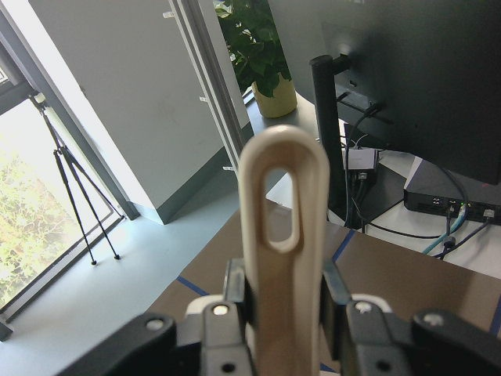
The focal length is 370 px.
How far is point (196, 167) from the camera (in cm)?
212.8
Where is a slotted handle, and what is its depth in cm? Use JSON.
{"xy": [282, 269], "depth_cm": 14.0}
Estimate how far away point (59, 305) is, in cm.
178.8
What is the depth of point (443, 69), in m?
0.487
